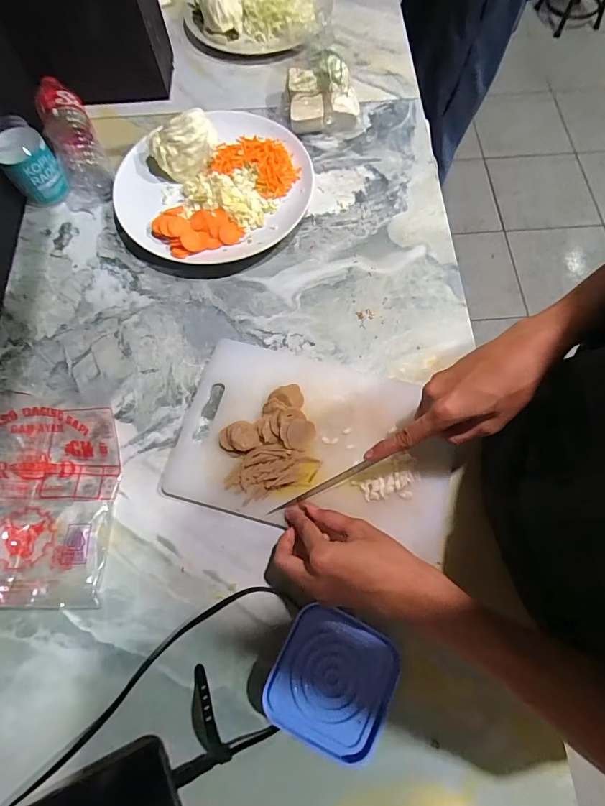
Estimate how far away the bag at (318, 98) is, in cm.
59.8
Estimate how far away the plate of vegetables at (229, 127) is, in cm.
54.3
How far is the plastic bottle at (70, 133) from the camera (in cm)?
57.2
